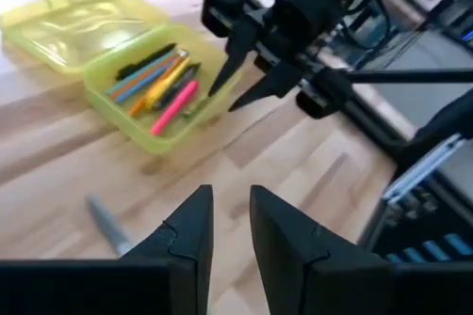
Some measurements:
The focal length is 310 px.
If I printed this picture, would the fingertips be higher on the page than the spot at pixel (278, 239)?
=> yes
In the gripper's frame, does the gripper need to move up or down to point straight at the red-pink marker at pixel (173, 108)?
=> down
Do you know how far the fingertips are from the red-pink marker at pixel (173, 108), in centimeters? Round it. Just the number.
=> 32
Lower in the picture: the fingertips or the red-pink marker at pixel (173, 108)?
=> the fingertips
